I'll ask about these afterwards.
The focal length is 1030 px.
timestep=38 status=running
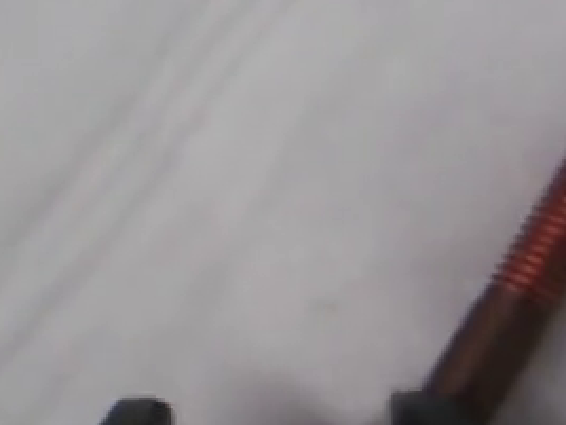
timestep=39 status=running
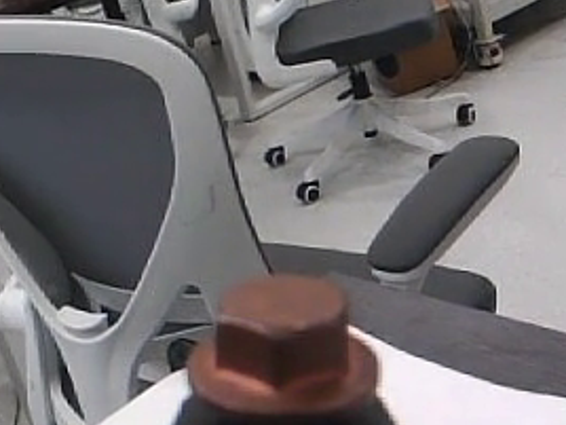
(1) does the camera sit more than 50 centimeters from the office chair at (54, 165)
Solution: yes
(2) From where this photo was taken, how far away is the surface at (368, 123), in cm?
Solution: 302.0 centimeters, roughly.
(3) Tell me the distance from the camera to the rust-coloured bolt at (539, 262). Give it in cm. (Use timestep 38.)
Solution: Roughly 13.9 centimeters.
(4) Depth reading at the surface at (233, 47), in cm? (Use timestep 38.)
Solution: I'd say 15.6 centimeters.
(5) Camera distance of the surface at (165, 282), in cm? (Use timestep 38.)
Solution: The camera is 15.4 centimeters from the surface at (165, 282).
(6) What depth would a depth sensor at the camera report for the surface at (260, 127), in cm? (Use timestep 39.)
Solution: Approximately 347.7 centimeters.
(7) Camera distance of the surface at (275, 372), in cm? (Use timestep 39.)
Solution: About 10.4 centimeters.
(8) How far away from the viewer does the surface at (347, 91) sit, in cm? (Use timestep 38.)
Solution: Depth: 15.2 centimeters.
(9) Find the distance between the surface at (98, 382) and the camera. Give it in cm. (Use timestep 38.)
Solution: Depth: 15.4 centimeters.
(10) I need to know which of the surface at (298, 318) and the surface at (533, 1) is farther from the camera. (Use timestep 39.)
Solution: The surface at (533, 1) sits farther back.
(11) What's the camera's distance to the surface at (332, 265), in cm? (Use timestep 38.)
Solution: Around 15.0 centimeters.
